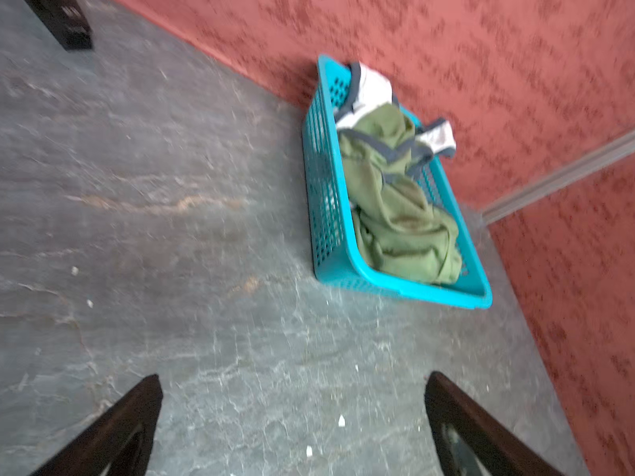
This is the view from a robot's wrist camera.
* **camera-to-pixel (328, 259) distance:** 320 millimeters
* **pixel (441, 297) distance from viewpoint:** 318 millimeters
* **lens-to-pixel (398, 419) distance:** 339 millimeters
